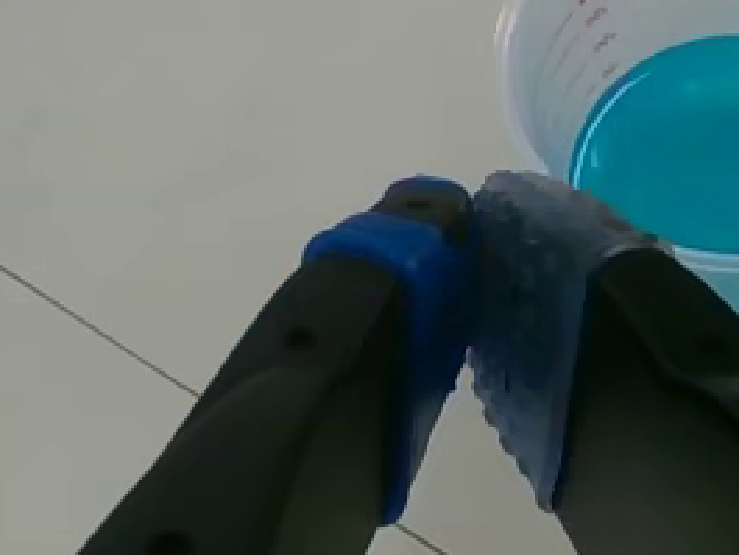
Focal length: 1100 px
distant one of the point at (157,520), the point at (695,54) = The point at (695,54).
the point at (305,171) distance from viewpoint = 318 millimetres.
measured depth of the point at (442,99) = 314 millimetres.
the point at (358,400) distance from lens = 95 millimetres.
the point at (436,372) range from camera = 121 millimetres.
